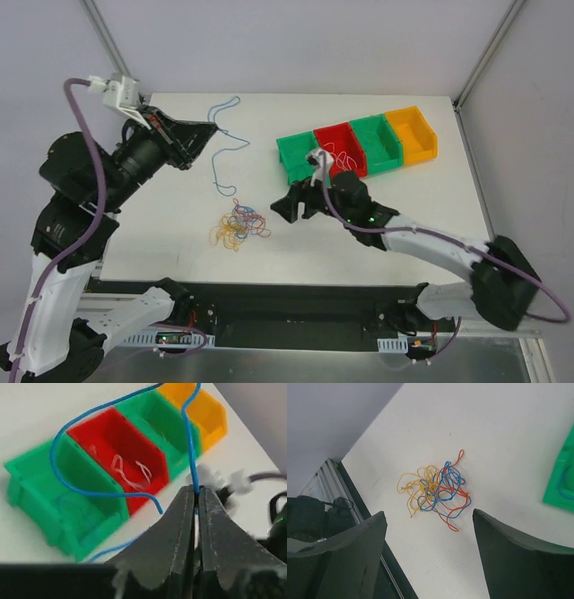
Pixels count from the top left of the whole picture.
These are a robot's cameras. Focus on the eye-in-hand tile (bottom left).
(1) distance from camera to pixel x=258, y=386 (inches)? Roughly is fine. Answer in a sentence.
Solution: Looking through the camera, pixel x=258, y=386 is about 39 in away.
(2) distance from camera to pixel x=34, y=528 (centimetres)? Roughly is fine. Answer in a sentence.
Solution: In camera coordinates, pixel x=34, y=528 has a depth of 66 cm.
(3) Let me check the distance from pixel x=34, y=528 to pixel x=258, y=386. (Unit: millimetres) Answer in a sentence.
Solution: The estimated distance from pixel x=258, y=386 to pixel x=34, y=528 is 671 mm.
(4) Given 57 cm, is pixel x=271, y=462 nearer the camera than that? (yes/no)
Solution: No.
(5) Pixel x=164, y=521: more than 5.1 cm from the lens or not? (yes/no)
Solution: Yes.
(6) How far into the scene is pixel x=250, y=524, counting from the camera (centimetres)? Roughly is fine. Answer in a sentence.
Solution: From where the picture was taken, pixel x=250, y=524 is about 83 cm away.
